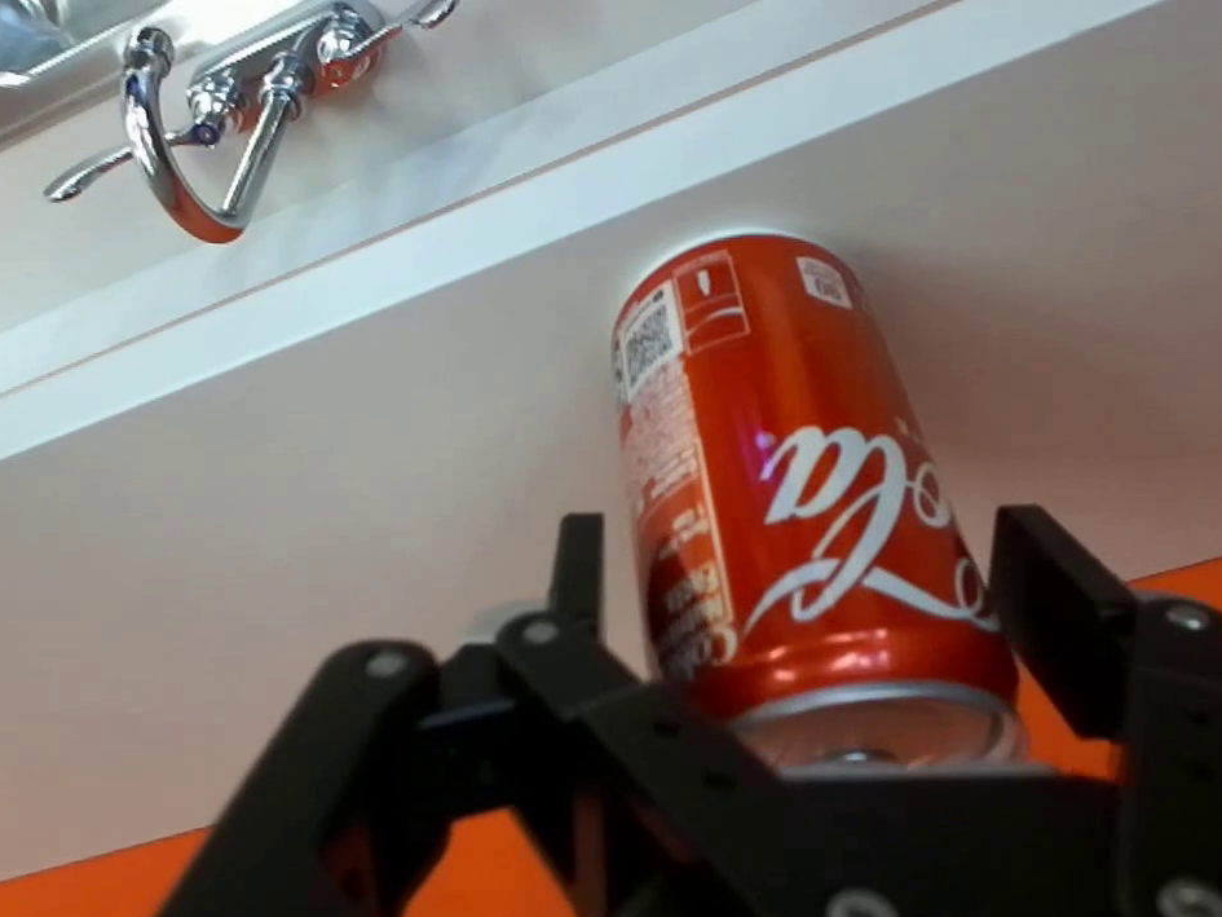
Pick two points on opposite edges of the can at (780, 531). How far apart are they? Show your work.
True size: about 5.4 cm
Edges: (638, 586), (937, 473)
Apparent size = sqrt((937 - 638)^2 + (586 - 473)^2) = 320 px
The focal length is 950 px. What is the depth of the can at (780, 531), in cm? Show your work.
Distance = focal length * true size / apparent size = 950 * 5.4 / 320 = 16.0 cm
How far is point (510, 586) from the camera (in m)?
0.28
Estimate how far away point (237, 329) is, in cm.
21.5
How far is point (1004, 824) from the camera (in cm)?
8.9
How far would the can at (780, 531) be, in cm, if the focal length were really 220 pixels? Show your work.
Distance = focal length * true size / apparent size = 220 * 5.4 / 320 = 3.7 cm
